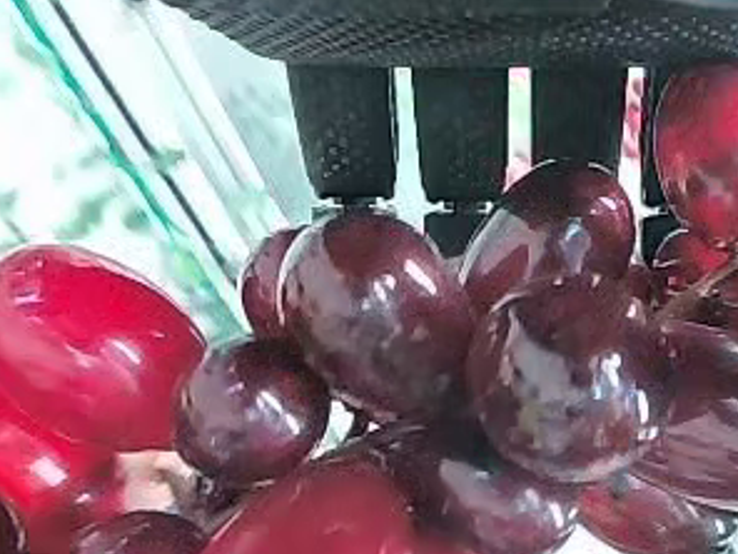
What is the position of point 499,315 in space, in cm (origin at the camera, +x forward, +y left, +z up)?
(7.9, -1.4, -0.4)

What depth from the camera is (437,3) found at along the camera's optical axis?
6.8 cm

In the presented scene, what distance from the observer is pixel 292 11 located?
0.249 feet

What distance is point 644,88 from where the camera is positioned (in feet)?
0.344

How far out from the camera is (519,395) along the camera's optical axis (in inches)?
2.95

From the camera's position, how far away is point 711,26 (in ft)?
0.260

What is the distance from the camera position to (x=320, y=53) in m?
0.091

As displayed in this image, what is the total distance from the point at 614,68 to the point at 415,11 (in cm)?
4.3

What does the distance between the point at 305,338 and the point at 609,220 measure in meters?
0.043

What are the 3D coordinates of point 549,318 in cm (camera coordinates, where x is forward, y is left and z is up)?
(7.7, -1.9, -0.4)

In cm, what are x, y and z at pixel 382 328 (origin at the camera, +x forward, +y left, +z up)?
(8.6, -0.2, -0.6)

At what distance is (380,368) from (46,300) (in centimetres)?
4.3

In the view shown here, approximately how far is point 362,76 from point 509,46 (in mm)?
41

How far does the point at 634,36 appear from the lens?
8.4 centimetres

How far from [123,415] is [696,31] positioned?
0.083m

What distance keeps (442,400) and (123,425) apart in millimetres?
41

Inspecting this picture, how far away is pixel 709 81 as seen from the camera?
0.302 feet

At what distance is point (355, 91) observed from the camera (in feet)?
0.412
